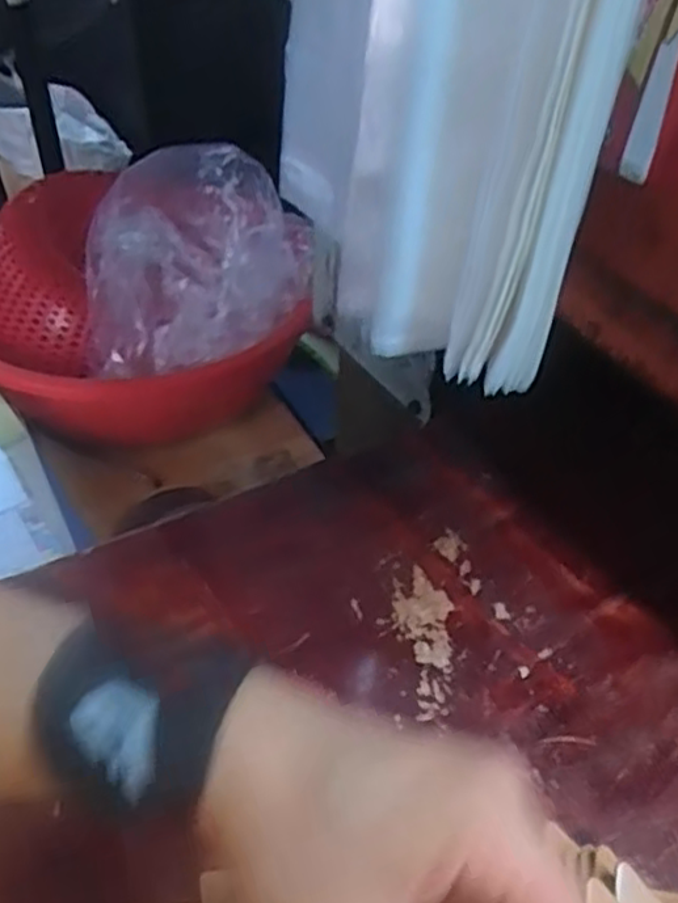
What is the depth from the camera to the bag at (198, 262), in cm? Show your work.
Edges: (201, 143), (201, 366)
Physical size across the view ≈ 21.3 cm
Size in the image = 366 - 143 = 223 px
Focal length ≈ 820 px
Distance from the camera = focal length * physical size / size in the image = 820 * 21.3 / 223 = 78.3 cm
